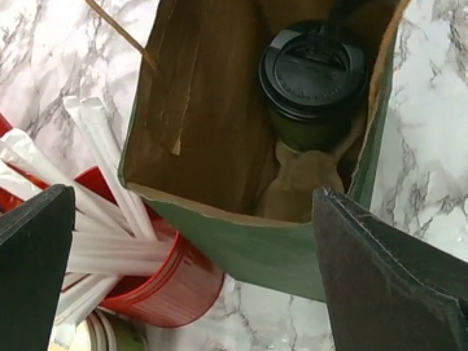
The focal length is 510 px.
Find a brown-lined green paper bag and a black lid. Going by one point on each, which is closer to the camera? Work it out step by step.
Brown-lined green paper bag: at (200, 161), depth ≈ 34.6 cm
Black lid: at (311, 73), depth ≈ 39.7 cm
Comparison: 34.6 < 39.7
Closer to the camera: brown-lined green paper bag
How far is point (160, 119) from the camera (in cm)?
28.3
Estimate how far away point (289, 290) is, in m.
0.43
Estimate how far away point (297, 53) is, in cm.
40.5
